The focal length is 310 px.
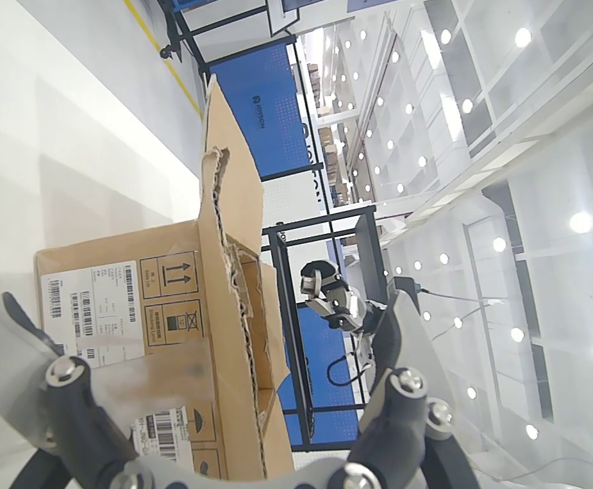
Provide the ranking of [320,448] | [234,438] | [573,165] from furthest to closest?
[573,165]
[320,448]
[234,438]

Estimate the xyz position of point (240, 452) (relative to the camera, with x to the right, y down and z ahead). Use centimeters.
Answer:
(-3.7, 14.7, 19.7)

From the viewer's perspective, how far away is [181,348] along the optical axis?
0.699 ft

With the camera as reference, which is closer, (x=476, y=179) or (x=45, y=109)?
(x=45, y=109)

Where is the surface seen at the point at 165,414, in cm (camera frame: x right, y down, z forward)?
(-9.8, 12.9, 20.6)

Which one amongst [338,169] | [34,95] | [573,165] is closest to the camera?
[34,95]

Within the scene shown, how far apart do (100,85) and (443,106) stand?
5318 mm

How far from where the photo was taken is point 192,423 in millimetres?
206

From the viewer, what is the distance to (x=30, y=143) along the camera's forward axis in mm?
258

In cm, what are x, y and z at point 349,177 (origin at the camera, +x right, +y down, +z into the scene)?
(86.6, -111.1, 555.4)

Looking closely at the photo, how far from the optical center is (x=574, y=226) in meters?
3.923

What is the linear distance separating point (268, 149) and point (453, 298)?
4.033 meters

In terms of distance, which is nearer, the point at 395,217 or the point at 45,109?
the point at 45,109

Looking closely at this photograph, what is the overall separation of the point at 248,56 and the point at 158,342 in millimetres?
4045

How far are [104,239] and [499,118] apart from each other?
5233 millimetres

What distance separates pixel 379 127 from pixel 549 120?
93.61 inches

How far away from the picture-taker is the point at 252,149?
346.6 cm

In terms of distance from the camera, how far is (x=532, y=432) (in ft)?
14.461

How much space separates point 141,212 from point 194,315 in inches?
11.82

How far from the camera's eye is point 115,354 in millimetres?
214

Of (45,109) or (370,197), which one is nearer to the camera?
(45,109)

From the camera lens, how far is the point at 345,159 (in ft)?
18.296

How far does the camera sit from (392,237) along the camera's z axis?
19.575 ft
